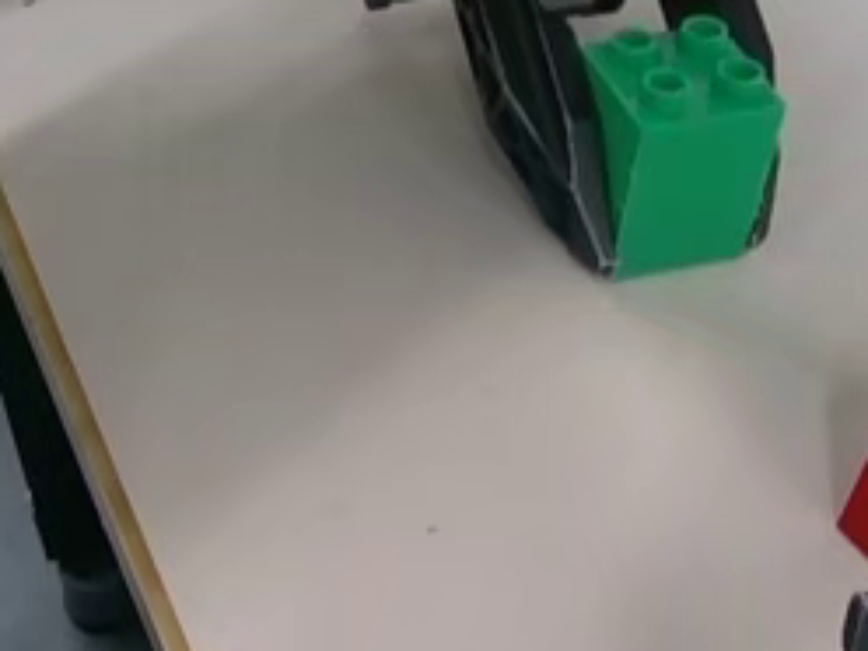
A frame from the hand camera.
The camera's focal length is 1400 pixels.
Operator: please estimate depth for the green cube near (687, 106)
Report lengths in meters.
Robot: 0.265 meters.
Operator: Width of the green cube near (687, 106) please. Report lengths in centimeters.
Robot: 3.4 centimeters.
